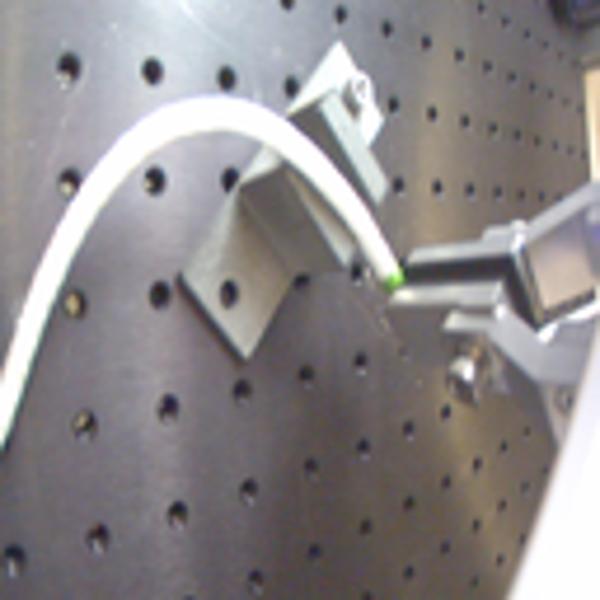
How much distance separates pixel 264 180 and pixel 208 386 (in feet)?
0.166

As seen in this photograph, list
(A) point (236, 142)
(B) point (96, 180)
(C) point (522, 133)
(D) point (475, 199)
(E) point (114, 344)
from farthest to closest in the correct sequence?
(C) point (522, 133), (D) point (475, 199), (A) point (236, 142), (E) point (114, 344), (B) point (96, 180)

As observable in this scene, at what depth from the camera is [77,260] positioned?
0.126 meters

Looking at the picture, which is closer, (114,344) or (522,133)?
(114,344)

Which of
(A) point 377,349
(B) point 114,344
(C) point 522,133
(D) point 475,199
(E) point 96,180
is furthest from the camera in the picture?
(C) point 522,133

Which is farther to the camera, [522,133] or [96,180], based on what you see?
[522,133]

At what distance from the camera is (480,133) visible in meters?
0.233

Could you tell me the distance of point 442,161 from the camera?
215mm

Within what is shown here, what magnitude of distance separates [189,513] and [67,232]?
0.077 meters

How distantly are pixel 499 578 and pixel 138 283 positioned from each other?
0.235 m

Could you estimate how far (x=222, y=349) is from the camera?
153mm

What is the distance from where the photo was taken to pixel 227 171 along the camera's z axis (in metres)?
0.174

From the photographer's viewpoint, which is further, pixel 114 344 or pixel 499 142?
pixel 499 142

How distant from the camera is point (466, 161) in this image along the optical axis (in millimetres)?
226

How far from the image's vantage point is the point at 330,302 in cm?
17.8

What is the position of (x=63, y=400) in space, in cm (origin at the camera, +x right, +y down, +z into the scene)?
(-6.6, 2.0, 12.4)

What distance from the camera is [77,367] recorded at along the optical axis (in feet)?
0.415

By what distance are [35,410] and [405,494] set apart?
150 millimetres

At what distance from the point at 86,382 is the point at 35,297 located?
28 mm

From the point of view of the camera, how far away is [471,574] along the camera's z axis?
23.7 centimetres

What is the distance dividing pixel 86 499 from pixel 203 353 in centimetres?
4.9

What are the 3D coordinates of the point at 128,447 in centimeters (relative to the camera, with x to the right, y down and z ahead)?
(-5.1, 3.2, 13.5)

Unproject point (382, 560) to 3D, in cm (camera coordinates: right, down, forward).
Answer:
(3.3, 8.2, 19.6)
